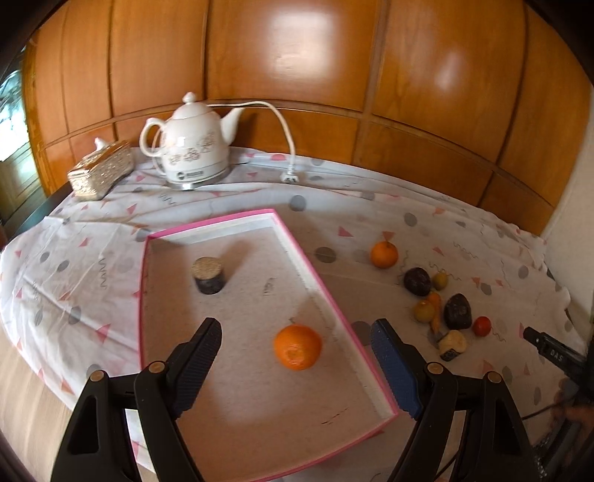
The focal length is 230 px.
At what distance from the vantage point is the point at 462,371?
19.3cm

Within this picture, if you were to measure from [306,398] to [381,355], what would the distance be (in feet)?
0.373

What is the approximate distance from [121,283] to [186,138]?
280 mm

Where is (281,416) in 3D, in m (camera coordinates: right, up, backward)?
(-0.012, -0.134, -0.159)

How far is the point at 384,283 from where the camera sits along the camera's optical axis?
0.935 ft

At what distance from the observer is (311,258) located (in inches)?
11.75

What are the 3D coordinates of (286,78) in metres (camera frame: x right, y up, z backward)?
(-0.018, 0.389, -0.379)

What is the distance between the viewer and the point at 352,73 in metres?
0.350

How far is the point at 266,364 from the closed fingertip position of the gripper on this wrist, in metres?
0.092

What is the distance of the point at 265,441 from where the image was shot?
0.141m

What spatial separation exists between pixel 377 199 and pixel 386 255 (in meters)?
0.160

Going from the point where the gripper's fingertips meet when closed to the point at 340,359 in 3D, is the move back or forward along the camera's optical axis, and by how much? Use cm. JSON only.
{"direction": "forward", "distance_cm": 7.0}

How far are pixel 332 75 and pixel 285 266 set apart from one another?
0.413 meters

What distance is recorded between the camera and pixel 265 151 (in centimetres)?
50.9

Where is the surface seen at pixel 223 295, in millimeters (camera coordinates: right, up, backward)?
(-80, -42, -242)

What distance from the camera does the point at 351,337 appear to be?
0.191 metres

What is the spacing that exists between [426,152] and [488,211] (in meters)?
0.279

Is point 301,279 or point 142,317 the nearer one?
point 142,317

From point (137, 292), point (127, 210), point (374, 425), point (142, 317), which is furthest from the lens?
point (127, 210)

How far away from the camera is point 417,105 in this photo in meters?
0.361

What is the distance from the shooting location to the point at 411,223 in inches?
15.51

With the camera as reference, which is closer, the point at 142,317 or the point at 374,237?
the point at 142,317

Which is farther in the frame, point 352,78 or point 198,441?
point 352,78

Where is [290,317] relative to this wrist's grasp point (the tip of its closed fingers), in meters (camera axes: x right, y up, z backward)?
(-0.005, -0.026, -0.101)

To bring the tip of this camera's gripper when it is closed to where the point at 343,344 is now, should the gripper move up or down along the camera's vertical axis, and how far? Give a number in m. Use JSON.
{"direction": "down", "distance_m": 0.048}

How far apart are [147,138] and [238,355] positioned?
26.82 inches

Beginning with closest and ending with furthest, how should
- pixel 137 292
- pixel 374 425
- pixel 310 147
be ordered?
pixel 374 425
pixel 137 292
pixel 310 147
